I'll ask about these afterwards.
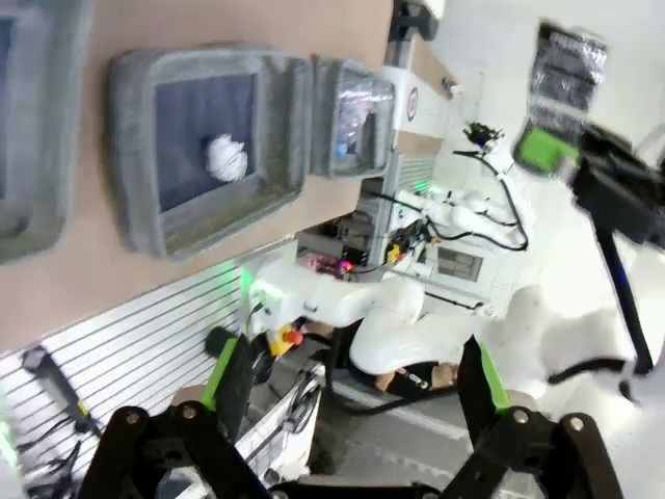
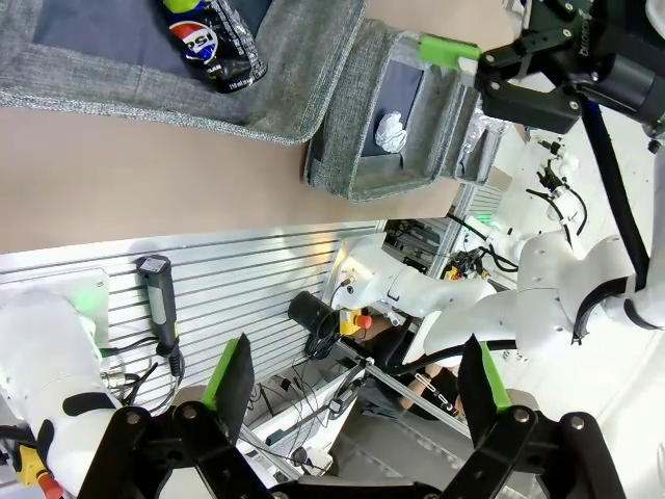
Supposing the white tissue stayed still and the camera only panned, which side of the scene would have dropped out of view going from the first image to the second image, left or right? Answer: right
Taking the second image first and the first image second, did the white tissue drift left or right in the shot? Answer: left
